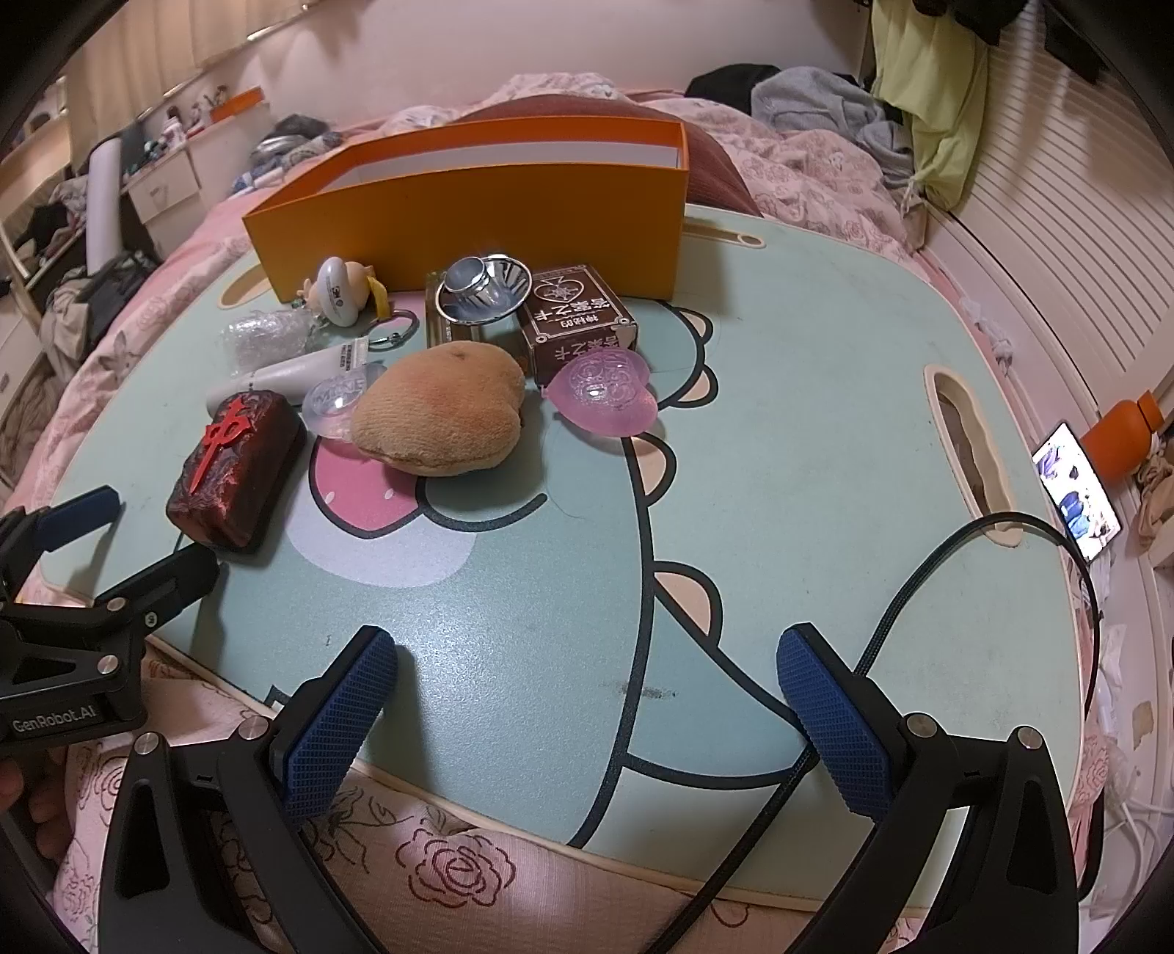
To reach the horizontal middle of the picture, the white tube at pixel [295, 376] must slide right.
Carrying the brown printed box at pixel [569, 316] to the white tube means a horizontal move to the left in the frame.
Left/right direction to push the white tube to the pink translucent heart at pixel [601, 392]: right.
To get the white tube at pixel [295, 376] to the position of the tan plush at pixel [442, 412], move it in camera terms 3.2 inches to the right, 1.1 inches down and 1.5 inches back.
